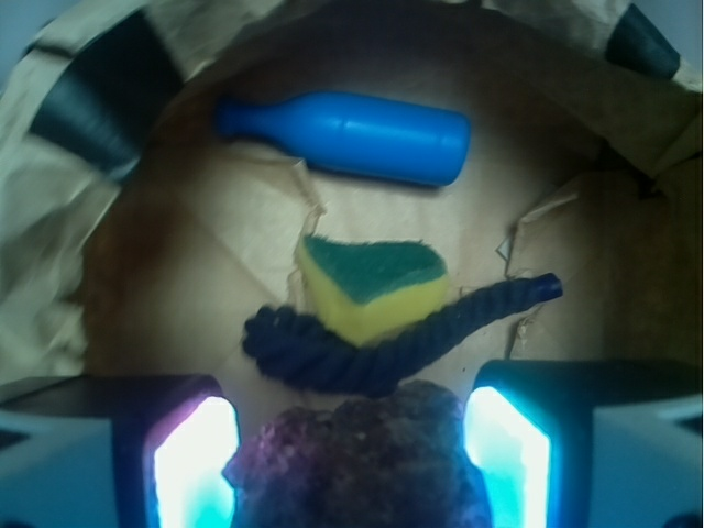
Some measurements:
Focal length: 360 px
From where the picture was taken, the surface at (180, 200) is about 17.6 centimeters away.
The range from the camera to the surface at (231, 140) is 17.5 centimeters.
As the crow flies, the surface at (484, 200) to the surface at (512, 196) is 1.5 centimeters.
